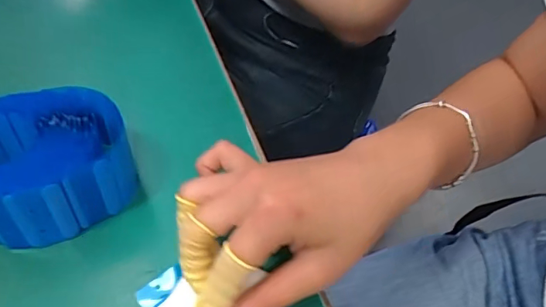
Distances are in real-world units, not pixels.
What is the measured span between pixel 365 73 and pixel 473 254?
1.087 feet

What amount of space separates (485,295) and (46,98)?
1.203 ft

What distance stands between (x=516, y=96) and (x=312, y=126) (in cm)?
33.3

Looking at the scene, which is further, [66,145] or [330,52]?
[330,52]

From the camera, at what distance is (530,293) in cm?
39.1

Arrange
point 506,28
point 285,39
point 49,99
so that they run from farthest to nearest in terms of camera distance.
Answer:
point 506,28 > point 285,39 > point 49,99

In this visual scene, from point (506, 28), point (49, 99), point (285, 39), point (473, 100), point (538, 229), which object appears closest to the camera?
point (49, 99)

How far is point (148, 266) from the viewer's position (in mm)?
278

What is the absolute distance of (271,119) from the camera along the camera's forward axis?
25.43 inches

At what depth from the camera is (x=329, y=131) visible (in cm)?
68.7

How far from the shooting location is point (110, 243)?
0.284m

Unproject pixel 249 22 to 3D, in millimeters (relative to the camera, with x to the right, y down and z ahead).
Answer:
(-33, -180, 649)

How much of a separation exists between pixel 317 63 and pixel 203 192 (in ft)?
1.392

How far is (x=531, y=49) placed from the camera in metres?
0.363

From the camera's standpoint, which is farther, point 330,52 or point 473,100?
point 330,52

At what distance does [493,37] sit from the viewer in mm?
754

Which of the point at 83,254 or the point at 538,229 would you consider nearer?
the point at 83,254

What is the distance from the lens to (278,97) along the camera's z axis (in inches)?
25.09

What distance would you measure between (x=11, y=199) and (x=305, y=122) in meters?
0.467

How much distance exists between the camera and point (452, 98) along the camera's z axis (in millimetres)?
370

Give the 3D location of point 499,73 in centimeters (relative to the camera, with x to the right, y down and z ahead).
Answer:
(17.6, -6.3, 37.3)

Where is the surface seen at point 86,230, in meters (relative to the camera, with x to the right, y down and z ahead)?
(-0.115, 0.047, 0.287)

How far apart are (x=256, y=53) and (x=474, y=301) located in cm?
41.4
